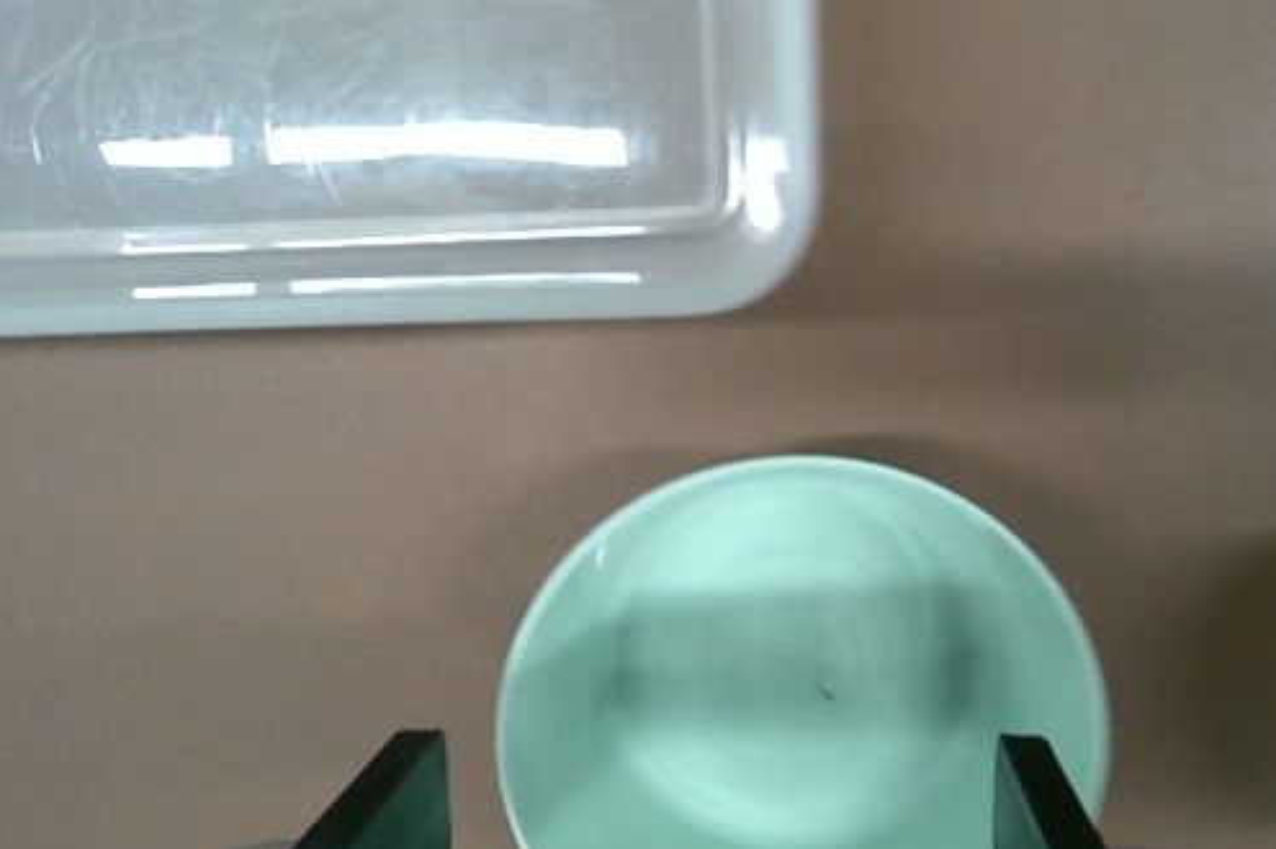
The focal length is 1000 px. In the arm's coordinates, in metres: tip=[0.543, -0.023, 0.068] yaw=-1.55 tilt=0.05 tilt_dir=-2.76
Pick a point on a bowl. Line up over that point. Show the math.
Bowl: pixel (765, 680)
Spot straight below the gripper: (733, 646)
Offset right in the picture ~ 0.008 m
Offset up in the picture ~ -0.009 m
Picture right, in the arm's axes = (cos(yaw), sin(yaw)) = (cos(-1.55), sin(-1.55)) = (0.021, -1.000)
Picture up, in the arm's axes = (-sin(yaw), cos(yaw)) = (1.000, 0.021)
Move = offset right * picture right + offset up * picture up = 0.008 * (0.021, -1.000) + (-0.009) * (1.000, 0.021) = (-0.009, -0.008) m
New position = tip + move = (0.543, -0.023) + (-0.009, -0.008) = (0.534, -0.031) m
Length of the move = sqrt((-0.009)**2 + (-0.008)**2) = 0.012 m
Lined up to begin with (within 0.02 m)? 0.012 < 0.02, so yes
